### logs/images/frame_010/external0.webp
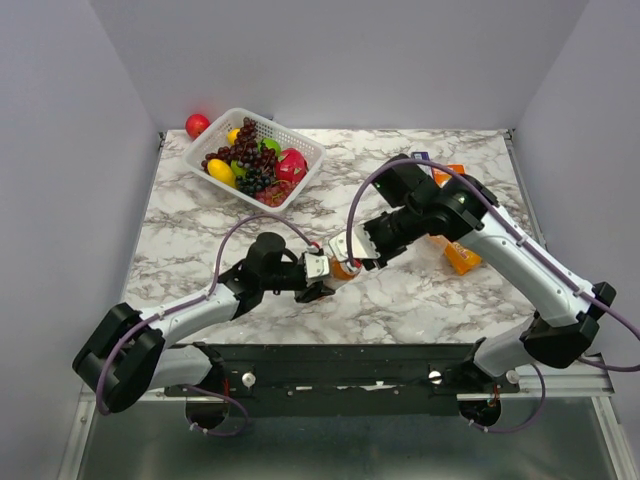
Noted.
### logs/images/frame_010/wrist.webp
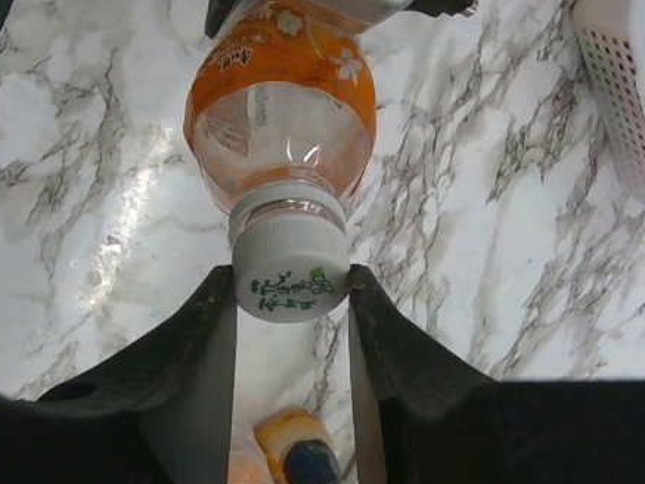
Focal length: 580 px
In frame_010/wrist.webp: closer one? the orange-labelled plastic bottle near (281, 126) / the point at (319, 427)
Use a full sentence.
Weighing the orange-labelled plastic bottle near (281, 126) against the point at (319, 427) for camera distance, the nearer is the orange-labelled plastic bottle near (281, 126).
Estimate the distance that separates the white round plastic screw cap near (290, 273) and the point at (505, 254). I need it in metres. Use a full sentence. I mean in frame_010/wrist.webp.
The real-world distance between the white round plastic screw cap near (290, 273) and the point at (505, 254) is approximately 0.418m.
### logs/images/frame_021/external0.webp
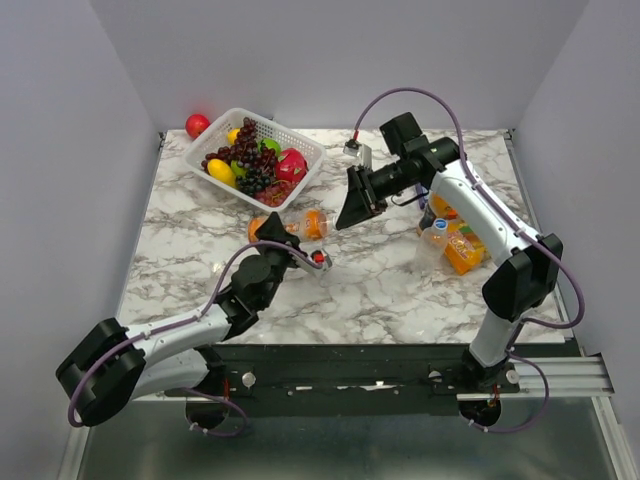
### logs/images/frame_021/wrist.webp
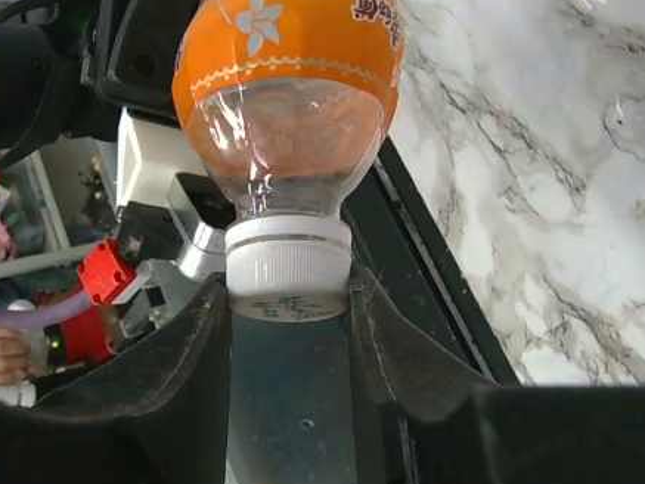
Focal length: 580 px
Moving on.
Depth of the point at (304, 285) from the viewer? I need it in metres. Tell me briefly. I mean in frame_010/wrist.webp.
The scene depth at the point at (304, 285) is 0.143m.
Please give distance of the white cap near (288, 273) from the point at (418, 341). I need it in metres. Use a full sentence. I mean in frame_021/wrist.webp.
Taking depth into account, the white cap near (288, 273) and the point at (418, 341) are 0.039m apart.
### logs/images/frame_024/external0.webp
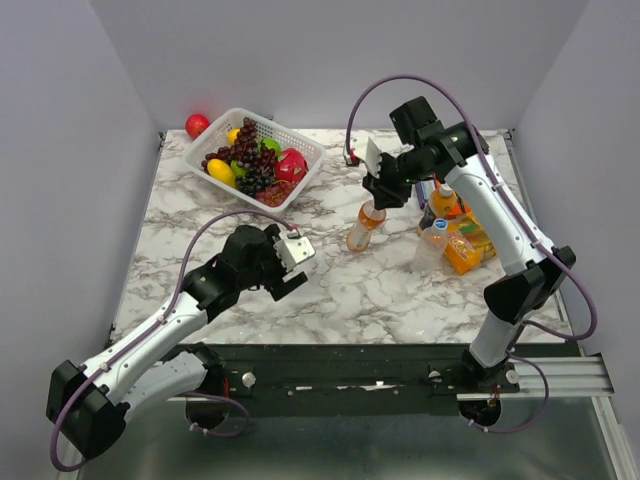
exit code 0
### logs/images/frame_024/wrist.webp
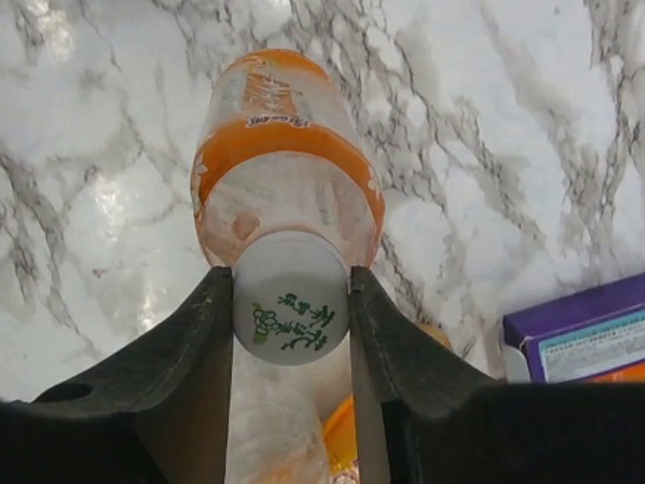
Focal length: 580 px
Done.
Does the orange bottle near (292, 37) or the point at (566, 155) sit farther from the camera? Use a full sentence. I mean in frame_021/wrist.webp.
Of the orange bottle near (292, 37) and the point at (566, 155), the more distant from the viewpoint is the point at (566, 155).
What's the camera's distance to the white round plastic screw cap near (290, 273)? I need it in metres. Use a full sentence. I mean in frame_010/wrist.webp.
The distance between the lens and the white round plastic screw cap near (290, 273) is 0.139m.
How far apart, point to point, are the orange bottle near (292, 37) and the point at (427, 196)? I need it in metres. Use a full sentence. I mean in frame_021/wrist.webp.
The distance separating the orange bottle near (292, 37) and the point at (427, 196) is roughly 0.332m.
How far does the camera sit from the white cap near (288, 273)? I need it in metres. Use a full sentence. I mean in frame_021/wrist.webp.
The image puts the white cap near (288, 273) at a depth of 0.125m.
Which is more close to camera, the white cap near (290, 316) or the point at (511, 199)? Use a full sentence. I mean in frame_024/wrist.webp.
In the depth comparison of the white cap near (290, 316) and the point at (511, 199), the closer one is the white cap near (290, 316).
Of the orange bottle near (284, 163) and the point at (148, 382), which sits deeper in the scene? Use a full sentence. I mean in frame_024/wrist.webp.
Out of the orange bottle near (284, 163) and the point at (148, 382), the one further from the camera is the orange bottle near (284, 163).
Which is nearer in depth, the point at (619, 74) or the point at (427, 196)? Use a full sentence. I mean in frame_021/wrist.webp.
Between the point at (619, 74) and the point at (427, 196), the one that comes first in depth is the point at (619, 74).
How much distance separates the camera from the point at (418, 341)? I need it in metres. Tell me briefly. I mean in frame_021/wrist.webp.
The camera is separated from the point at (418, 341) by 0.095m.
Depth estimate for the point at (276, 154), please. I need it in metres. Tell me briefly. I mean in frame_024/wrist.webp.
The point at (276, 154) appears at a camera distance of 0.174m.
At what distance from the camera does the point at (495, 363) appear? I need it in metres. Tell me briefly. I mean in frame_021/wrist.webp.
From the lens, the point at (495, 363) is about 0.439m away.
